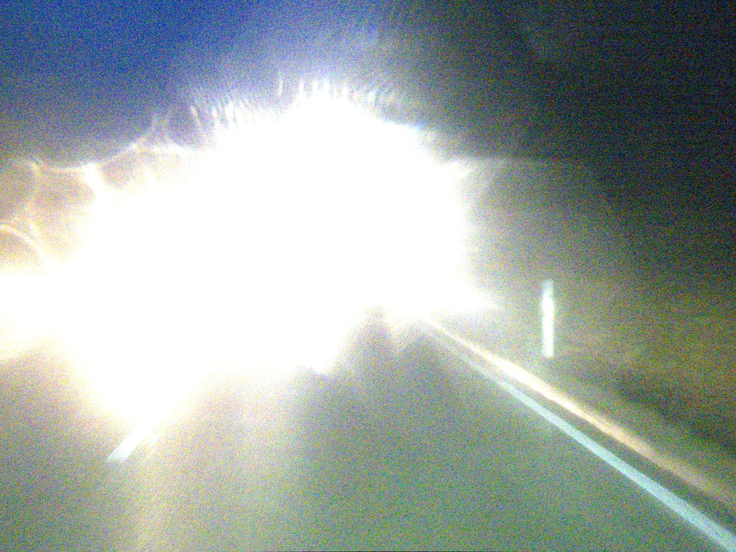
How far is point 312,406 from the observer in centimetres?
1516

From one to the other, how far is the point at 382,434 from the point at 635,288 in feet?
38.2

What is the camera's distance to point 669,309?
2094 centimetres

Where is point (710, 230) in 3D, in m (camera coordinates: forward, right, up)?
(24.36, 5.30, 0.71)

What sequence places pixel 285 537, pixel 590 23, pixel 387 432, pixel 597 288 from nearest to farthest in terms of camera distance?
pixel 285 537 → pixel 387 432 → pixel 597 288 → pixel 590 23

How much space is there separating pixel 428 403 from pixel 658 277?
9380mm

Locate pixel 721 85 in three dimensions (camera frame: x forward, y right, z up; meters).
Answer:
(24.43, 5.49, 2.94)

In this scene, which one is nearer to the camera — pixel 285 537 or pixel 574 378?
pixel 285 537

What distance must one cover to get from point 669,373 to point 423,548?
1009cm

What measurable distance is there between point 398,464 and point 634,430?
7.78 feet

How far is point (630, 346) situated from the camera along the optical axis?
65.3 ft

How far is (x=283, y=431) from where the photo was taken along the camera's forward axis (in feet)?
41.5

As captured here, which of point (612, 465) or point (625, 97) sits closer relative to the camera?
point (612, 465)

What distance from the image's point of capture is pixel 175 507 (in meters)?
9.24

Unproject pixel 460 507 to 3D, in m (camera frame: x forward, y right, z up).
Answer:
(9.44, 0.55, -1.38)

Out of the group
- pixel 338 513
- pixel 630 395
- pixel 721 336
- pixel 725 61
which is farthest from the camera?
pixel 725 61

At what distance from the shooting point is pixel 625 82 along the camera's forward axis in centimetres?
3349

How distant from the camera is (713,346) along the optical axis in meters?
17.5

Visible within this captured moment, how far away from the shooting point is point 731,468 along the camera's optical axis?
1006 centimetres

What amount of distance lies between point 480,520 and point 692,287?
13112mm

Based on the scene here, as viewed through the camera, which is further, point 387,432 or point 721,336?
point 721,336

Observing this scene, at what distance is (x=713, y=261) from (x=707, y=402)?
7753mm

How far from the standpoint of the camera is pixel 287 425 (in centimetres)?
1356
